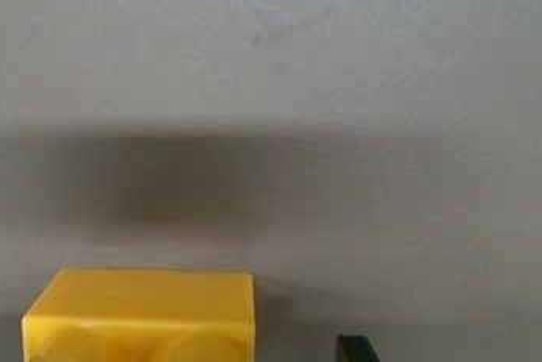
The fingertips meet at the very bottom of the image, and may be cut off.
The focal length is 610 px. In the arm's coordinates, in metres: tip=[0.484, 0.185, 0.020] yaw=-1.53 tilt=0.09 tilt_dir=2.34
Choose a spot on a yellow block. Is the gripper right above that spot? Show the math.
Yellow block: pixel (147, 317)
Going straight down, the gripper lands at: (160, 347)
Error right in the picture ≈ -0.003 m
Error up in the picture ≈ 0.009 m
Picture right, in the arm's axes = (cos(yaw), sin(yaw)) = (cos(-1.53), sin(-1.53)) = (0.041, -0.999)
Picture up, in the arm's axes = (-sin(yaw), cos(yaw)) = (0.999, 0.041)
Move = error right * picture right + error up * picture up = -0.003 * (0.041, -0.999) + 0.009 * (0.999, 0.041) = (0.009, 0.003) m
Goal = tip + move = (0.484, 0.185) + (0.009, 0.003) = (0.493, 0.188) m
Distance to move = sqrt(0.009^2 + 0.003^2) = 0.009 m
Lined up (within 0.02 m)? 0.009 < 0.02, so yes
